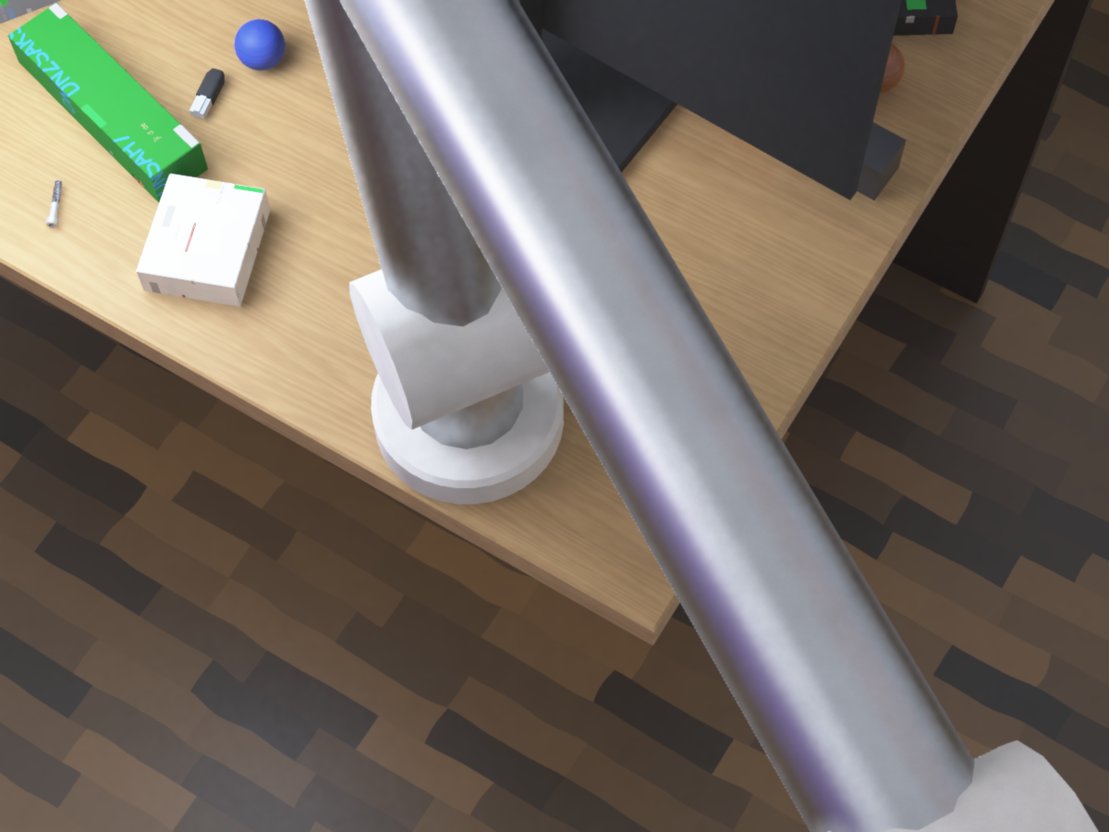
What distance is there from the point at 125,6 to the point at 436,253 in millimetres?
531

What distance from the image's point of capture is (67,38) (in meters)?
1.498

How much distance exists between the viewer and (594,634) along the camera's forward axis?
6.656ft

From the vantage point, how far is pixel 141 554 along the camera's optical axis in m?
2.075

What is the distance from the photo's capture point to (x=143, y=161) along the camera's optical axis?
144.5 cm

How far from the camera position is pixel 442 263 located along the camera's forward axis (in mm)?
1172

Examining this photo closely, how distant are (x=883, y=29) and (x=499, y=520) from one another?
0.427 metres

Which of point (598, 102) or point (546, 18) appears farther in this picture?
point (598, 102)

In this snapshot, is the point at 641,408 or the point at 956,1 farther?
the point at 956,1

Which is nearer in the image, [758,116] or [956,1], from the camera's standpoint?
[758,116]

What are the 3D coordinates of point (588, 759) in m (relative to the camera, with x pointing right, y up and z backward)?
(0.034, -0.351, -1.968)

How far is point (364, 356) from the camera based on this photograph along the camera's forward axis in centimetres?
141.0

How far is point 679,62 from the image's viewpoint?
1.343 m

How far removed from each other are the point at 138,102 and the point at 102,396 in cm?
74.9

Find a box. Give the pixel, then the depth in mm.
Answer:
(204, 239), 1422 mm

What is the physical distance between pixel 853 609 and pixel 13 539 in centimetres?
142.8

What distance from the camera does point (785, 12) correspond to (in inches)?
48.33

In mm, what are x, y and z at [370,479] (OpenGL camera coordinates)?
(-132, -45, -1384)

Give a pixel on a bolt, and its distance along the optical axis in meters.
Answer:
[54,206], 1.462 meters
